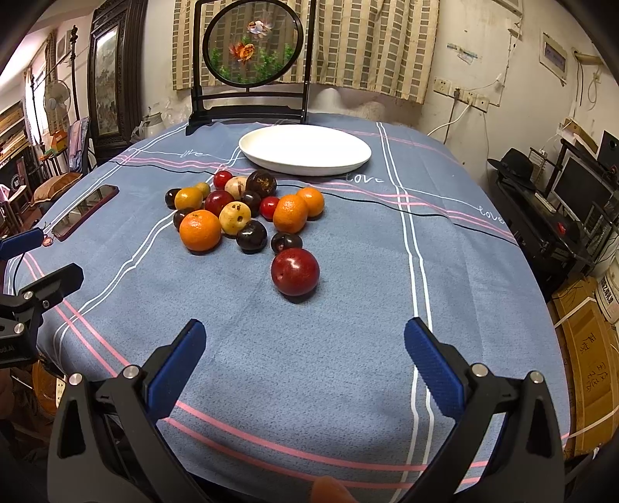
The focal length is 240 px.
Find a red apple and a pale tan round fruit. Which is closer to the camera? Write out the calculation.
Red apple: at (295, 269), depth ≈ 19.2 cm
Pale tan round fruit: at (235, 213), depth ≈ 24.9 cm
Comparison: 19.2 < 24.9
Answer: red apple
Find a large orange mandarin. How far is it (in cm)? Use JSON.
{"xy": [200, 228], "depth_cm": 22.3}
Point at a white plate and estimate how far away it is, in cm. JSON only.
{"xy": [291, 149], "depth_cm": 46.2}
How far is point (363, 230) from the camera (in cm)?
28.3
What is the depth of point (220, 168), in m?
0.39
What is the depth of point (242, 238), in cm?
23.6
